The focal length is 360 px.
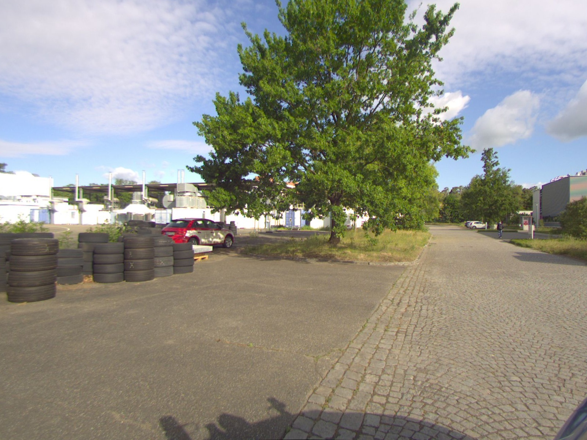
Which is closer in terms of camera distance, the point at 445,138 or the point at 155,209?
the point at 445,138

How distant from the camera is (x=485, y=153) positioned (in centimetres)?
6162

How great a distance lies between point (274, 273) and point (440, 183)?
1012 inches

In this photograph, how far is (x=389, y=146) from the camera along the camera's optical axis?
1121 cm

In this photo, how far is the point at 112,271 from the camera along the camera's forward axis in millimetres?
8537

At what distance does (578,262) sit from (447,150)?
593 centimetres

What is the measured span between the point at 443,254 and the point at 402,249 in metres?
2.45

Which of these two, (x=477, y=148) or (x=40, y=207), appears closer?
(x=477, y=148)

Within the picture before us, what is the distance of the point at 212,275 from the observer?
9378 millimetres

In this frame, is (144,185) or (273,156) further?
(144,185)

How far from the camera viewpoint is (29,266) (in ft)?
20.6

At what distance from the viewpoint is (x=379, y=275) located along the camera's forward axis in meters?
9.88

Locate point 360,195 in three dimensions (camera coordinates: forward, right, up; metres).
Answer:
(12.05, 2.26, 0.79)

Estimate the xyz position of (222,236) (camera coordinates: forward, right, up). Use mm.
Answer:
(17895, -3444, -784)

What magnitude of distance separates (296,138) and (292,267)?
4.67 meters

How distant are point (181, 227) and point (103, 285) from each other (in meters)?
8.09

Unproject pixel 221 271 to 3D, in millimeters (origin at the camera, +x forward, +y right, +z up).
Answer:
(10162, -1984, -1371)

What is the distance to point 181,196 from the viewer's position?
57100 mm

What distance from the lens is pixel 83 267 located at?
28.6ft

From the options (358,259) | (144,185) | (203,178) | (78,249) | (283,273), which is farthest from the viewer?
(144,185)

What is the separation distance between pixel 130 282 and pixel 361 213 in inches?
271

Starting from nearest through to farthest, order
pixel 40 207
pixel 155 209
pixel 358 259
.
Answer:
pixel 358 259, pixel 155 209, pixel 40 207

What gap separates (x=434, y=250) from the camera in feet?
61.0
